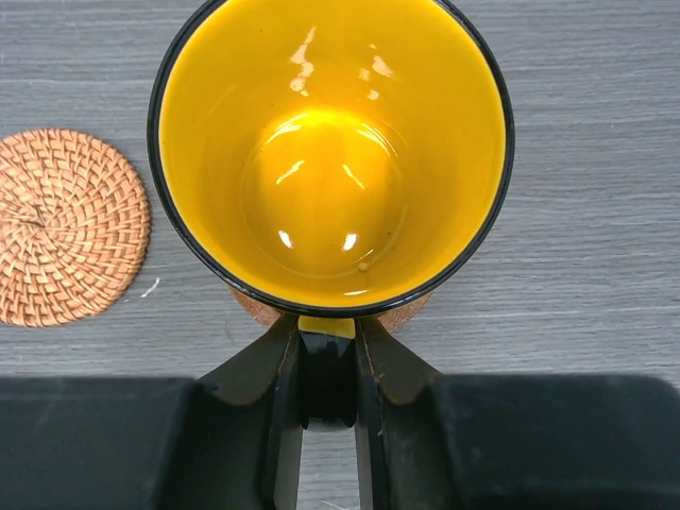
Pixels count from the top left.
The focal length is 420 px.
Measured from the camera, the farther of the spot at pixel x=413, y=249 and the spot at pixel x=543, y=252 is the spot at pixel x=543, y=252.
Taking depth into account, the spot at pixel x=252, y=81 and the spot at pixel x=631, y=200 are 19.7 cm apart.
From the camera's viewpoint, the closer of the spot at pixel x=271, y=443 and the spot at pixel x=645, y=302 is the spot at pixel x=271, y=443.
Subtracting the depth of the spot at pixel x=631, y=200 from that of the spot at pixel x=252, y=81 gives -8.7 cm.
